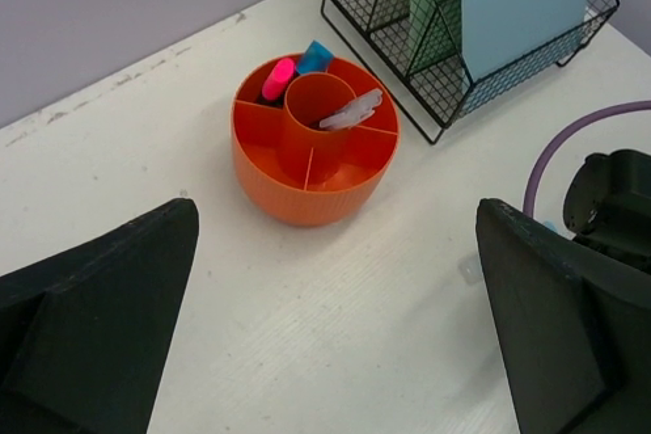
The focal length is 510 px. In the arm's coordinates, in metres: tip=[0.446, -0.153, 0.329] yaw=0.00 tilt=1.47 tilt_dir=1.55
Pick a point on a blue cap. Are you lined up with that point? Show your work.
Blue cap: at (317, 58)
Going straight down, the gripper lands at: (272, 388)
Error right in the image ≈ 0.012 m
Error up in the image ≈ 0.262 m
Image right, in the arm's axes = (cos(yaw), sin(yaw)) = (cos(0.00), sin(0.00)) = (1.000, 0.000)
Image up, in the arm's axes = (-sin(yaw), cos(yaw)) = (0.000, 1.000)
Move = error right × image right + error up × image up = 0.012 × (1.000, 0.000) + 0.262 × (0.000, 1.000) = (0.012, 0.262) m
Target = tip + move = (0.446, -0.153) + (0.012, 0.262) = (0.458, 0.109) m
Length of the move = √(0.012² + 0.262²) = 0.262 m
Lined up (within 0.02 m)? 0.262 ≥ 0.02, so no
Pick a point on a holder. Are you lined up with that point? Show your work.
Holder: at (326, 160)
Going straight down, the gripper lands at: (272, 388)
Error right in the image ≈ 0.029 m
Error up in the image ≈ 0.177 m
Image right, in the arm's axes = (cos(yaw), sin(yaw)) = (cos(0.00), sin(0.00)) = (1.000, 0.000)
Image up, in the arm's axes = (-sin(yaw), cos(yaw)) = (0.000, 1.000)
Move = error right × image right + error up × image up = 0.029 × (1.000, 0.000) + 0.177 × (0.000, 1.000) = (0.029, 0.177) m
Target = tip + move = (0.446, -0.153) + (0.029, 0.177) = (0.475, 0.024) m
Length of the move = √(0.029² + 0.177²) = 0.179 m
Lined up (within 0.02 m)? 0.179 ≥ 0.02, so no
